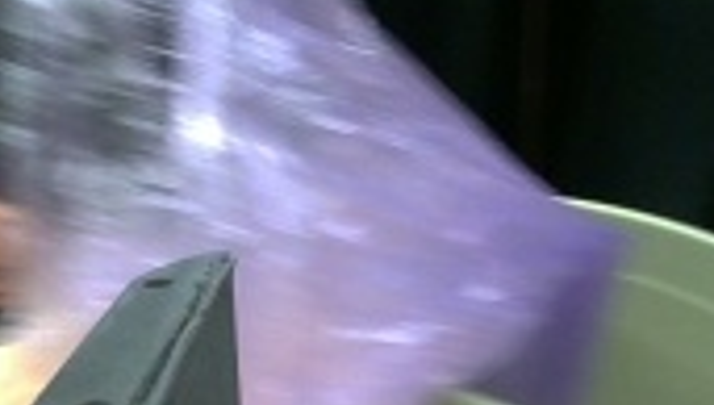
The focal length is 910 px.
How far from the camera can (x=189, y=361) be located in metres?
0.084

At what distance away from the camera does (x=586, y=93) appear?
1717mm

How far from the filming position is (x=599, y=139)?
1736 mm

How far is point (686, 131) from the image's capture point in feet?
5.484

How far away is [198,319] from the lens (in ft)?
0.294

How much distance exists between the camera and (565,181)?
1.787m

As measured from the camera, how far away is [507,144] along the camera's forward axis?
5.748 ft

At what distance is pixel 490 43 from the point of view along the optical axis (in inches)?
65.52
